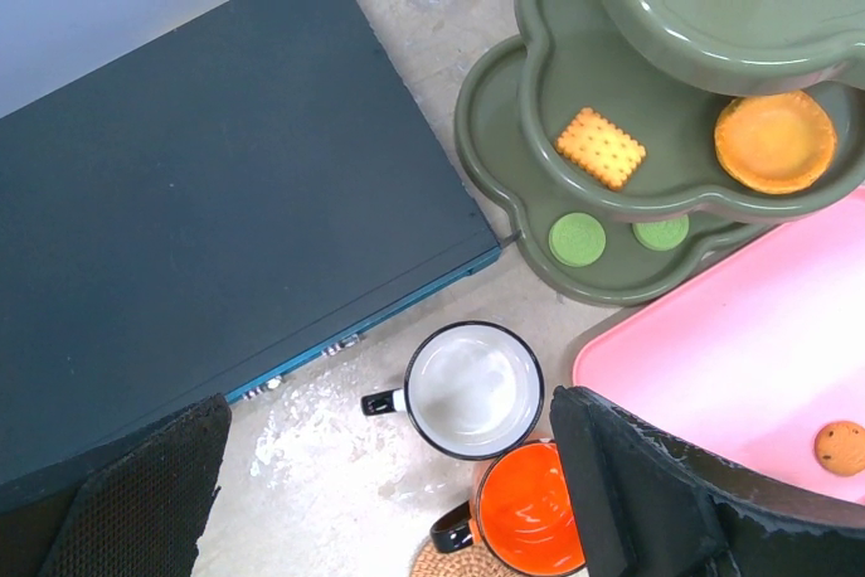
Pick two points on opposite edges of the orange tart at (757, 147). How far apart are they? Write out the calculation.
Actual size ≈ 6.6 cm
Opposite edges: (715, 153), (836, 136)
Size in the image = √((836 - 715)² + (153 - 136)²) = 122 px
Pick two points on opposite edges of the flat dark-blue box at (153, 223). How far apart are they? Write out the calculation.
Actual size ≈ 28.6 cm
Opposite edges: (79, 79), (240, 393)
Size in the image = √((240 - 79)² + (393 - 79)²) = 353 px
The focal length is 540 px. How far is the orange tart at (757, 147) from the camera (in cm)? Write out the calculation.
Distance from the camera = focal length · actual size / size in the image = 540 · 6.6 / 122 = 29.2 cm
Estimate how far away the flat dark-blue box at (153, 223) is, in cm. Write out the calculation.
Distance from the camera = focal length · actual size / size in the image = 540 · 28.6 / 353 = 43.8 cm
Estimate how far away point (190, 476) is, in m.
0.121
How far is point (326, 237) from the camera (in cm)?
41.2
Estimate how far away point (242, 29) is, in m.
0.433
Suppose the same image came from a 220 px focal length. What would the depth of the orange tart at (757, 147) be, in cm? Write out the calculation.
Distance from the camera = focal length · actual size / size in the image = 220 · 6.6 / 122 = 11.9 cm
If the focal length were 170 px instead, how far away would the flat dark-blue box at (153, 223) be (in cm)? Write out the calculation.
Distance from the camera = focal length · actual size / size in the image = 170 · 28.6 / 353 = 13.8 cm
